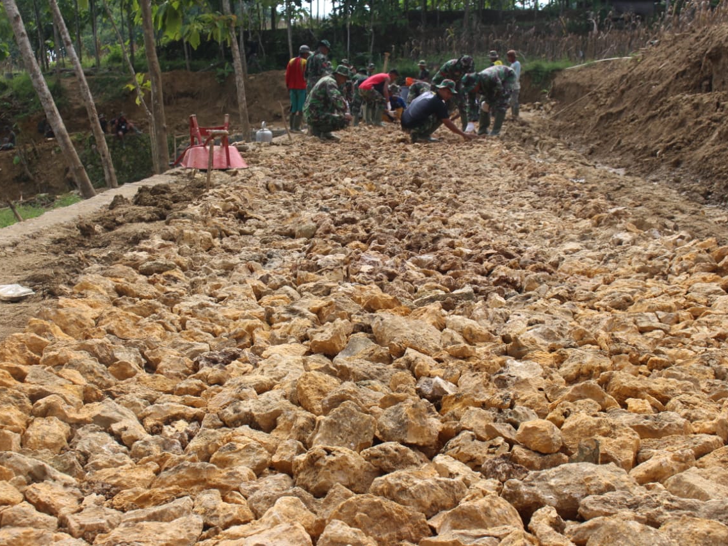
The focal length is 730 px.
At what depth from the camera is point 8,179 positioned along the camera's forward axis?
20.7m

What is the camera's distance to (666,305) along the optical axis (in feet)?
11.9

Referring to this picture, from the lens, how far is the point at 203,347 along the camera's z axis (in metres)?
3.03

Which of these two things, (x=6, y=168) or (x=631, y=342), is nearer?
(x=631, y=342)

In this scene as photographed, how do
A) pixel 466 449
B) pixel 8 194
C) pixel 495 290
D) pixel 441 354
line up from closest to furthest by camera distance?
pixel 466 449, pixel 441 354, pixel 495 290, pixel 8 194

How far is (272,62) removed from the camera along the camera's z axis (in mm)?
26366

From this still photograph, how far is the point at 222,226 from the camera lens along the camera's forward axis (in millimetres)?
5201

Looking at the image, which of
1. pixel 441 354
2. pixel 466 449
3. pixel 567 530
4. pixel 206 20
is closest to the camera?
pixel 567 530

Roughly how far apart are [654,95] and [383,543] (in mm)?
9581

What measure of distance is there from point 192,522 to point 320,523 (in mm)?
321

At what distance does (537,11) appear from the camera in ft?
89.4

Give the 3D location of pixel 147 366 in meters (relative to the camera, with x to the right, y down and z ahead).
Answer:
(-0.87, 0.38, 2.91)

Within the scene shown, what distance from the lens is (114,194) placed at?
6.67 m

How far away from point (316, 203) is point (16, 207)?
8141 millimetres

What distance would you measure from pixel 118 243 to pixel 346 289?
1791 mm

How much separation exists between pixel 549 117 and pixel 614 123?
3800mm

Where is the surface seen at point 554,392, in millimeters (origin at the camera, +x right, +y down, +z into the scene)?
(689, 431, 2650)

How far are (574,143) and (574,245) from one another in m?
6.70

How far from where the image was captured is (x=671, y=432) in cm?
232

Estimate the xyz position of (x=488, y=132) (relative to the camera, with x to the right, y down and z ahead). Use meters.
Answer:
(2.05, -2.33, 12.08)

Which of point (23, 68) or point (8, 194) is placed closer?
point (8, 194)

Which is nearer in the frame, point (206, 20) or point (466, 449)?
point (466, 449)

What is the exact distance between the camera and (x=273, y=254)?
4.67 metres
